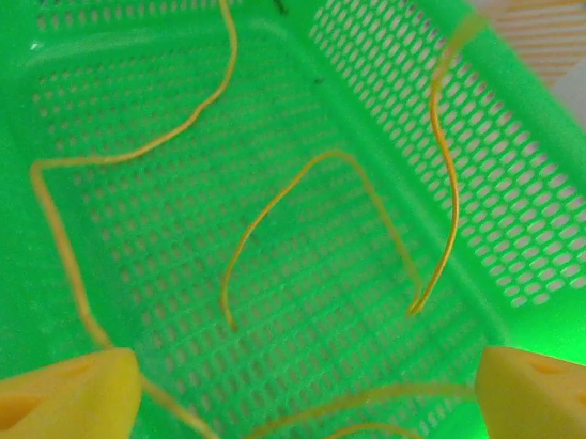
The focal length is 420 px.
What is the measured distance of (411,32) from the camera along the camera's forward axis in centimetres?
25.2

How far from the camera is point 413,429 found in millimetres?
210

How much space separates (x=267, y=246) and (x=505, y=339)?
155 millimetres

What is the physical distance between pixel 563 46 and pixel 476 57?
0.224 metres

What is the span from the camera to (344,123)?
0.294 meters

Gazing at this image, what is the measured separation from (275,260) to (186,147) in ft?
0.274

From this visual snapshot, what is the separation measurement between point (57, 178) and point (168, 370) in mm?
109

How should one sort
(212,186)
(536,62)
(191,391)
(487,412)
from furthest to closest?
(536,62)
(212,186)
(191,391)
(487,412)

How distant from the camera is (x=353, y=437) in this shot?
201mm

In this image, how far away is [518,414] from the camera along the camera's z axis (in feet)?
0.253

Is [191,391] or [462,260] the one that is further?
[462,260]

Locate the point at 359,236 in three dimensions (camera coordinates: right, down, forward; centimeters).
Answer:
(4.1, 1.0, 25.4)

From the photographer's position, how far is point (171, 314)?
0.200 meters

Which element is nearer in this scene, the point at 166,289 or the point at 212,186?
the point at 166,289

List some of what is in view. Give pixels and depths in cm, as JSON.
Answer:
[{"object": "green basket", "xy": [503, 221], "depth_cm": 24.2}]

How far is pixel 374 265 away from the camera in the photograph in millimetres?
248

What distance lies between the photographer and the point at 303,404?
7.88 inches

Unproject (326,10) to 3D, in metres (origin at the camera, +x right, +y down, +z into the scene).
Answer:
(0.024, -0.148, 0.292)
